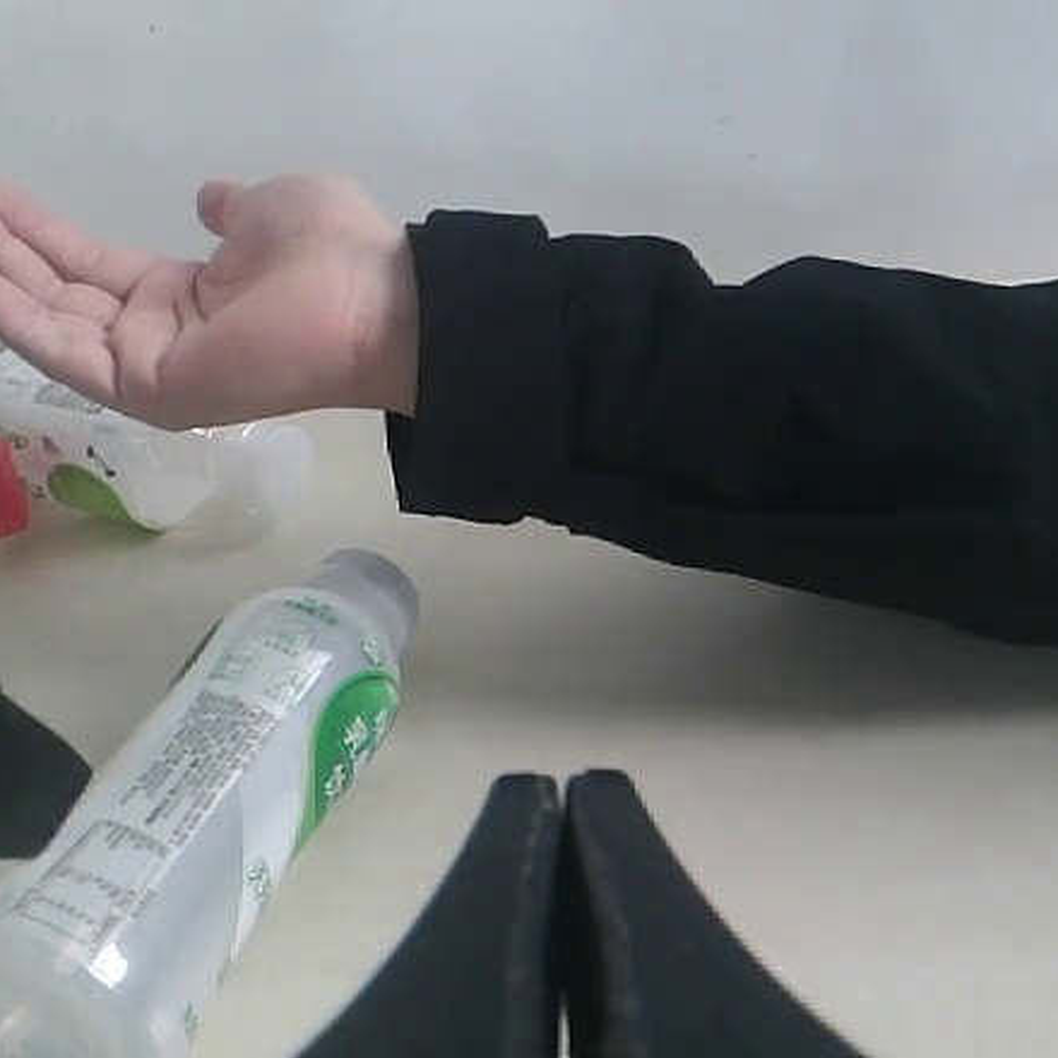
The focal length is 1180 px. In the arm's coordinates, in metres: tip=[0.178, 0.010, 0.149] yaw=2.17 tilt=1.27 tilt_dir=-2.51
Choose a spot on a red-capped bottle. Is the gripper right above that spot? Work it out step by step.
Red-capped bottle: at (97, 470)
Spot straight below the gripper: below the picture
Offset right in the picture ≈ -0.184 m
Offset up in the picture ≈ 0.302 m
Picture right, in the arm's axes = (cos(yaw), sin(yaw)) = (cos(2.17), sin(2.17)) = (-0.564, 0.826)
Picture up, in the arm's axes = (-sin(yaw), cos(yaw)) = (-0.826, -0.564)
Move = offset right × picture right + offset up × picture up = -0.184 × (-0.564, 0.826) + 0.302 × (-0.826, -0.564) = (-0.146, -0.322) m
New position = tip + move = (0.178, 0.010) + (-0.146, -0.322) = (0.032, -0.312) m
Length of the move = √((-0.146)² + (-0.322)²) = 0.354 m
Lined up (within 0.02 m)? 0.354 ≥ 0.02, so no
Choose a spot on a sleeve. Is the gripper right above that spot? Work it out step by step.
Sleeve: at (864, 409)
Spot straight below the gripper: below the picture
Offset right in the picture ≈ 0.076 m
Offset up in the picture ≈ 0.186 m
Picture right, in the arm's axes = (cos(yaw), sin(yaw)) = (cos(2.17), sin(2.17)) = (-0.564, 0.826)
Picture up, in the arm's axes = (-sin(yaw), cos(yaw)) = (-0.826, -0.564)
Move = offset right × picture right + offset up × picture up = 0.076 × (-0.564, 0.826) + 0.186 × (-0.826, -0.564) = (-0.196, -0.042) m
New position = tip + move = (0.178, 0.010) + (-0.196, -0.042) = (-0.018, -0.032) m
Length of the move = √((-0.196)² + (-0.042)²) = 0.200 m
Lined up (within 0.02 m)? 0.200 ≥ 0.02, so no
